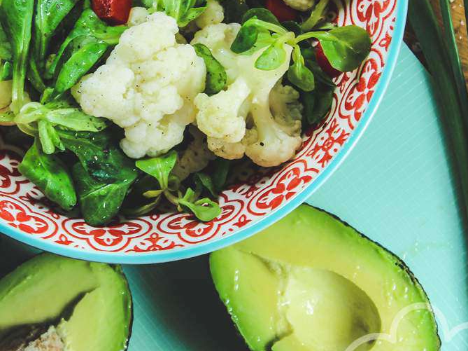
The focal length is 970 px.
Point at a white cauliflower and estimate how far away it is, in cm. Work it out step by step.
Pixel: (146, 86)
Edges: (129, 156), (164, 13)
Size in pixels = √((164 − 129)² + (156 − 13)²) = 147 px
Real size ≈ 5.8 cm
Depth = focal length × real size ÷ size in pixels = 970 × 5.8 ÷ 147 = 38.3 cm
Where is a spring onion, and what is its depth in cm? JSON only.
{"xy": [453, 105], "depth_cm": 46.5}
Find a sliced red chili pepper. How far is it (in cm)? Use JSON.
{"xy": [113, 1], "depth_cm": 38.4}
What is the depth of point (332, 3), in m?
0.414
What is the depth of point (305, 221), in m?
0.432
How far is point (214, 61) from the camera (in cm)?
38.6
